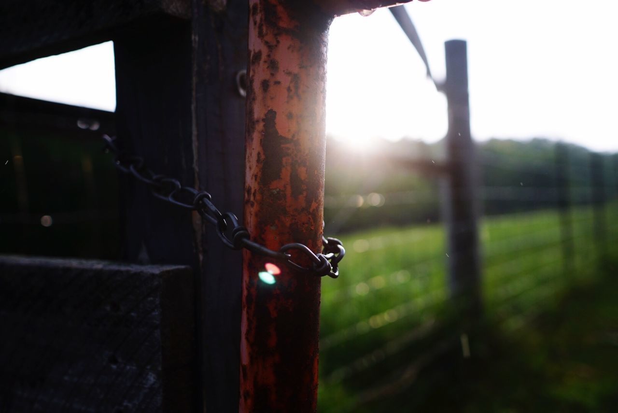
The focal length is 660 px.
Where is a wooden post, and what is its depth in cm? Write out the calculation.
Pixel: (460, 185)
Endpoints: (455, 40), (466, 309)
Size in pixels = √((466 - 455)² + (309 - 40)²) = 269 px
Actual size ≈ 135.0 cm
Distance from the camera = focal length × actual size / size in pixels = 660 × 135.0 / 269 = 331.2 cm
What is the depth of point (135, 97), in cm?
131.1
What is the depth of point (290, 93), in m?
1.121
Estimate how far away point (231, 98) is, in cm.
128.0
